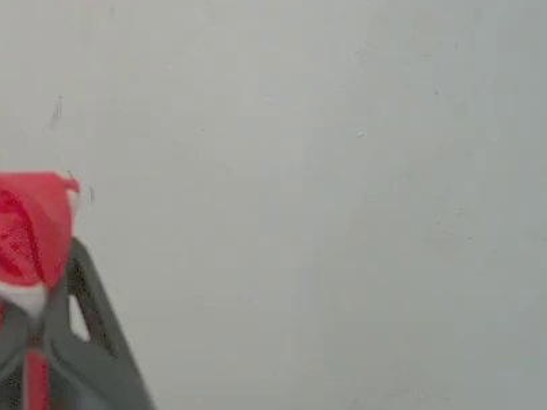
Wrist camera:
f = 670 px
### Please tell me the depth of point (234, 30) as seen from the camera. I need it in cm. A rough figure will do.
About 50 centimeters

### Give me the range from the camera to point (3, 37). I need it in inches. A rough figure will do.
About 19 inches

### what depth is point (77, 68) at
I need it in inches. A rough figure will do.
About 20 inches

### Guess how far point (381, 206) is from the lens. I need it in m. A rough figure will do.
About 0.55 meters

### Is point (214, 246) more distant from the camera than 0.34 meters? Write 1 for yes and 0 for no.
1

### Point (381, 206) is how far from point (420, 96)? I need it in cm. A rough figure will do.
About 8 centimeters

